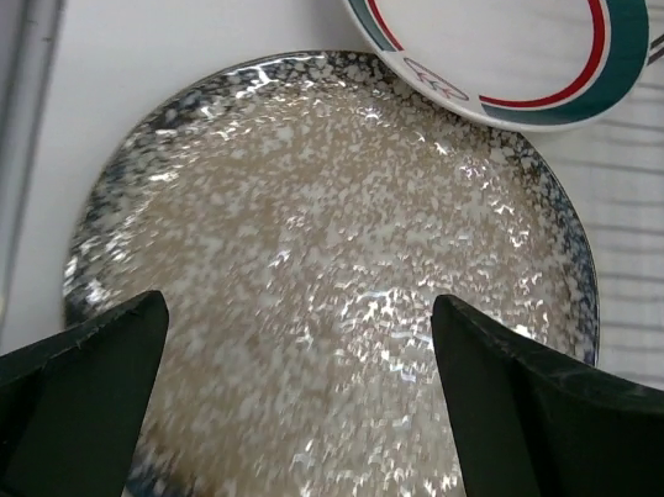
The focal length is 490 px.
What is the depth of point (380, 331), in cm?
25.8
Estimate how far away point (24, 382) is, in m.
0.080
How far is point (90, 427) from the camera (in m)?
0.101
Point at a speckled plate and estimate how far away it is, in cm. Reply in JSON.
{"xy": [300, 202], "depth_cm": 26.4}
